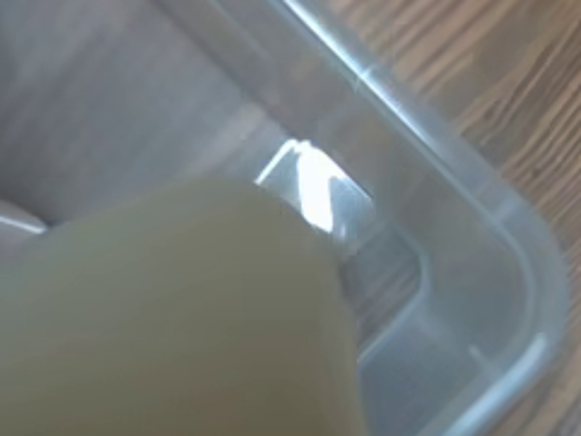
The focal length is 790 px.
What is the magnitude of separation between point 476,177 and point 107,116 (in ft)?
0.598

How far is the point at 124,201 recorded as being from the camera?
316 mm

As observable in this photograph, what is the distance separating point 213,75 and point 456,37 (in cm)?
9.5

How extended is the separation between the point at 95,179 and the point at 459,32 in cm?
15.1

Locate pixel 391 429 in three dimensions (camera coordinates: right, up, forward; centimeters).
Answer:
(4.0, -8.3, 30.0)

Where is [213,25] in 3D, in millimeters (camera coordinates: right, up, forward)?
(-28, 73, 315)

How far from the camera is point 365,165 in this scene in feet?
1.003

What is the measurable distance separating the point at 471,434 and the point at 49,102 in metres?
0.220

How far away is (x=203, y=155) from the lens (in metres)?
0.314

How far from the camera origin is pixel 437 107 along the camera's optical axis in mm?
305

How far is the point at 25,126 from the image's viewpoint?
321mm

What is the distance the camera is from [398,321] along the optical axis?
0.303 meters

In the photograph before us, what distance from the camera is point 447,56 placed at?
12.02 inches

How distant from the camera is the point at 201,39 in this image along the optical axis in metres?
0.315

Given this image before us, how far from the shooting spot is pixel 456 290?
0.986 feet

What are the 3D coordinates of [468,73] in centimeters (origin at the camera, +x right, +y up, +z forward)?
(7.0, 5.6, 30.4)

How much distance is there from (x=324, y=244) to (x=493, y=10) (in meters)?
0.111

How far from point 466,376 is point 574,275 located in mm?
59
